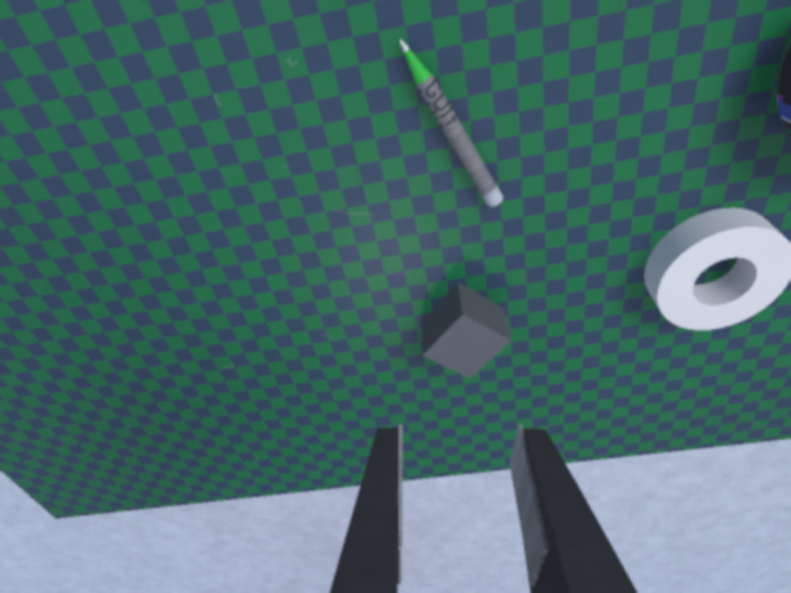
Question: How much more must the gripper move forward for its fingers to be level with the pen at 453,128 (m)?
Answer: around 0.164 meters

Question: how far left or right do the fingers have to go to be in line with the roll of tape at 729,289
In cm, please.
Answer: right by 17.0 centimeters

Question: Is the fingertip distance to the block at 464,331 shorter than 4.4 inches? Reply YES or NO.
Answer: NO

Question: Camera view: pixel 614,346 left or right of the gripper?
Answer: right

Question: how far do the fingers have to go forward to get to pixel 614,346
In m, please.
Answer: around 0.172 meters

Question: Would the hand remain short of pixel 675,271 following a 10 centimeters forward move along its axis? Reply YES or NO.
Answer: YES

